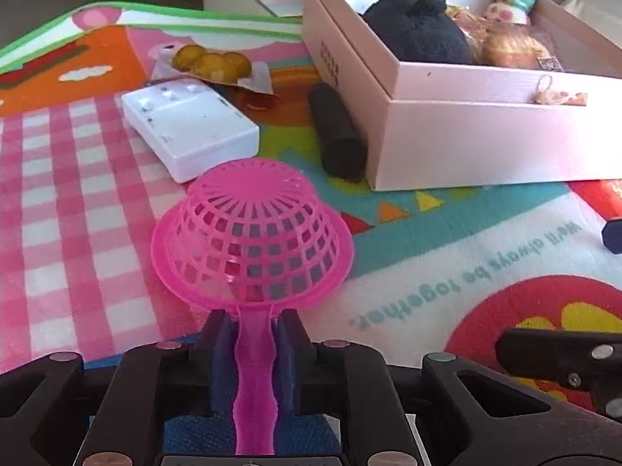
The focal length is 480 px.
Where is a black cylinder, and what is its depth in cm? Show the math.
Pixel: (342, 158)
Edges: (318, 135), (356, 127)
Size in the image = √((356 − 318)² + (135 − 127)²) = 39 px
True size ≈ 2.0 cm
Depth = focal length × true size / size in the image = 480 × 2.0 / 39 = 24.6 cm
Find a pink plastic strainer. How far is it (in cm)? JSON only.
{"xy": [253, 245], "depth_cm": 15.3}
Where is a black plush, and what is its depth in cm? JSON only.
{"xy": [414, 28], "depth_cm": 23.5}
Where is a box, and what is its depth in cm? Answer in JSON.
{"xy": [432, 124], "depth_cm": 20.5}
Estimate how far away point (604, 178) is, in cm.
23.6
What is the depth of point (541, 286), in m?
0.18
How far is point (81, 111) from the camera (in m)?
0.29
